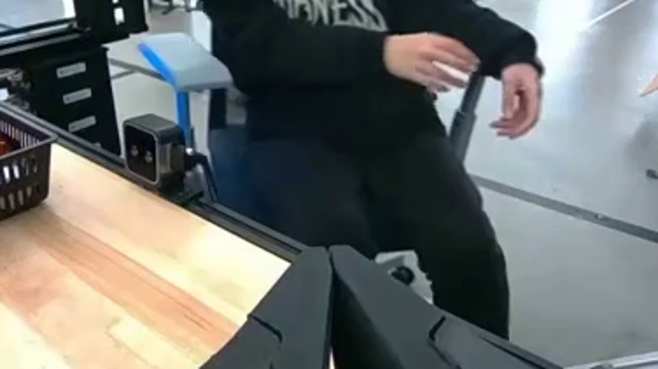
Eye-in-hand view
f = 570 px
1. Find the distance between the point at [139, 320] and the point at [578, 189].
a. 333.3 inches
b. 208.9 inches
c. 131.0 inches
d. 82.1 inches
d.
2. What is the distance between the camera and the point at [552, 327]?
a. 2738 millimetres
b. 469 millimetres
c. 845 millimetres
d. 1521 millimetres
d.
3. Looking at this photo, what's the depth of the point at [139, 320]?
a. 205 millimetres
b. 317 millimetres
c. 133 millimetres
b.
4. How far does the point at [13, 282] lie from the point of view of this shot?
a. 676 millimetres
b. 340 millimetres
b.
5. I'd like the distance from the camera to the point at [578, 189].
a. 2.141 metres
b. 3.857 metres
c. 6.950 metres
a.
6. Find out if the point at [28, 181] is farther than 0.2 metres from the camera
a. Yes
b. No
a.
